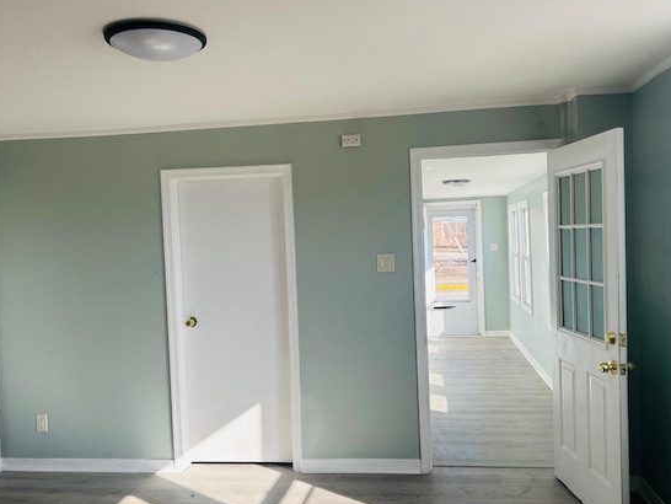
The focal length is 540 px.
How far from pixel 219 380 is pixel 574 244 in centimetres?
238

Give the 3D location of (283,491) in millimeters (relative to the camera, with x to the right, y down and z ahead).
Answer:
(-311, 1431, 3232)

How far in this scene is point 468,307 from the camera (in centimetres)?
861

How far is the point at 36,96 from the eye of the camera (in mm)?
2802

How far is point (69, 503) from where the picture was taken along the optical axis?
3211 mm

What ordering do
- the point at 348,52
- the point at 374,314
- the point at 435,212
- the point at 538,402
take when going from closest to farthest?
the point at 348,52 < the point at 374,314 < the point at 538,402 < the point at 435,212

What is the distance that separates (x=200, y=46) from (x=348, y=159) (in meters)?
1.44

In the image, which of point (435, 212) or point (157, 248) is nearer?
point (157, 248)

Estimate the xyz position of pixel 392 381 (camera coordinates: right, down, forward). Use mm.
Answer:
(360, 814, 3386)

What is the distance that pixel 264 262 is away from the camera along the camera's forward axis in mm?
3583

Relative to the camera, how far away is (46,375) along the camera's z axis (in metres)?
3.71

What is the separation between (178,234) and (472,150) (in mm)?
1958

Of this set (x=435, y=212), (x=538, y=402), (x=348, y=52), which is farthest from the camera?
(x=435, y=212)

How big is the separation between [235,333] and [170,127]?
1.40 metres

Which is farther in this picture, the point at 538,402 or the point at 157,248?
the point at 538,402

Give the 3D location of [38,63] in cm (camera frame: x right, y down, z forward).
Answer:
(-124, -79, 231)

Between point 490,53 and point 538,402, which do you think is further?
point 538,402

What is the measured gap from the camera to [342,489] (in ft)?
10.5

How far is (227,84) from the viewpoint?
2.70 m

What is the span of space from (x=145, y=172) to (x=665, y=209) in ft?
9.90

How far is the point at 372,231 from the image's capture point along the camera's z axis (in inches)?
133

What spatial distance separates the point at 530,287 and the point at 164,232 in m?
4.90

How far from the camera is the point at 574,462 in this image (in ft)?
9.70
